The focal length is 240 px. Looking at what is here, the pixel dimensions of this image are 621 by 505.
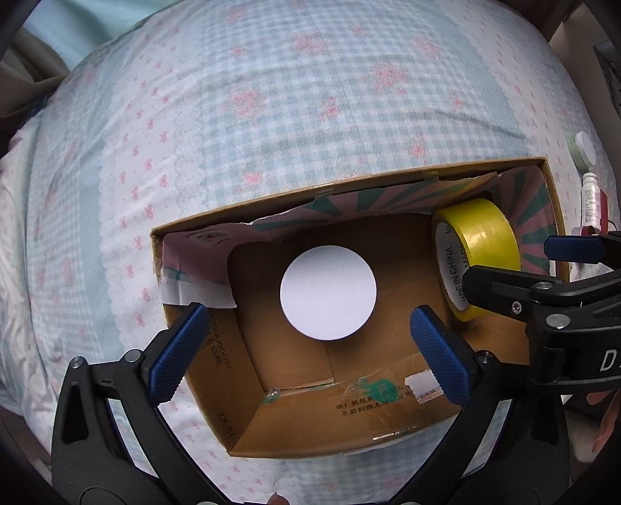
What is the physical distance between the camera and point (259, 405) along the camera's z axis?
17.9cm

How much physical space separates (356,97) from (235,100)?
135 millimetres

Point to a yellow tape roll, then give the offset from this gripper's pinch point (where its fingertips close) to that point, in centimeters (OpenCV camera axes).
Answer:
(479, 253), offset (11.3, -2.4, -0.1)

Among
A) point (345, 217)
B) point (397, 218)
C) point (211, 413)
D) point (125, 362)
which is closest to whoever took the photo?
point (125, 362)

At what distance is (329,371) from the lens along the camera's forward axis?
20.8cm

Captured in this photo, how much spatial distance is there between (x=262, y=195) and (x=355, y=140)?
0.108 m

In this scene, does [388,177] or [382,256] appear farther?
[382,256]

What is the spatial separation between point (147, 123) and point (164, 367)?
12.02 inches

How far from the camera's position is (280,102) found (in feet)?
0.748

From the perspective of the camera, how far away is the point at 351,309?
16.2cm

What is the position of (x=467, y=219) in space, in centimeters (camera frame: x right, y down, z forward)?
(11.5, -1.3, 14.7)

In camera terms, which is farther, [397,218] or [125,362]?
[397,218]

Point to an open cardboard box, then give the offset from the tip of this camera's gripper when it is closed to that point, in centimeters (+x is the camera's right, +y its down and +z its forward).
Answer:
[388,424], offset (5.5, 9.7, -0.7)

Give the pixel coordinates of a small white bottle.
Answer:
[590, 198]

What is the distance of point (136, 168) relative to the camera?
23.1 centimetres

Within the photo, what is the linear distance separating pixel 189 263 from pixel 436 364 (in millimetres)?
160

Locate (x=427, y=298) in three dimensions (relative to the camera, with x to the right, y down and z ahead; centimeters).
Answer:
(11.5, 5.9, 21.0)

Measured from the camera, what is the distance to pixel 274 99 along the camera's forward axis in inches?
9.00

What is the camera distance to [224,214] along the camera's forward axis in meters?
0.129

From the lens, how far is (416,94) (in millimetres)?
223

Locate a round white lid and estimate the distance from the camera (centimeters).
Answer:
[328,293], 16.3 centimeters

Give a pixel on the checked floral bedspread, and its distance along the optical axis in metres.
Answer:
[272,117], 0.227 metres
